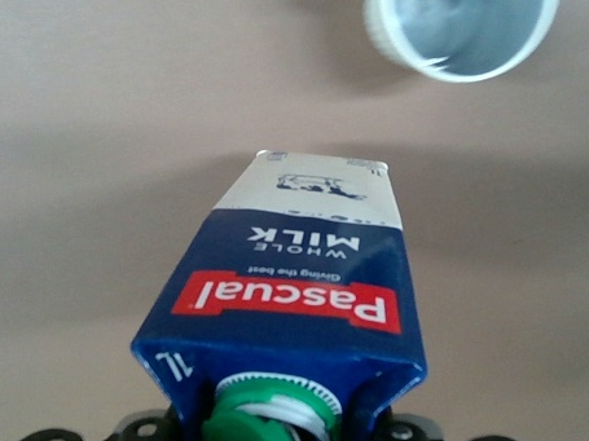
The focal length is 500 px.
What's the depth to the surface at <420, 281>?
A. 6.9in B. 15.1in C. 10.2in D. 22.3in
B
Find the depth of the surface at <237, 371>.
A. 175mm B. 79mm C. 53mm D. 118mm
D
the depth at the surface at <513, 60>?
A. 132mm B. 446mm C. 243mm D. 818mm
C
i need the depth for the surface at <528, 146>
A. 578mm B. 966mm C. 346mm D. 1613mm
C
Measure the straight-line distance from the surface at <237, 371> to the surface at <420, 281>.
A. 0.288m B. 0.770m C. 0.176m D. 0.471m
A
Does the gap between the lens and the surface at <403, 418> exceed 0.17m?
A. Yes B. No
B
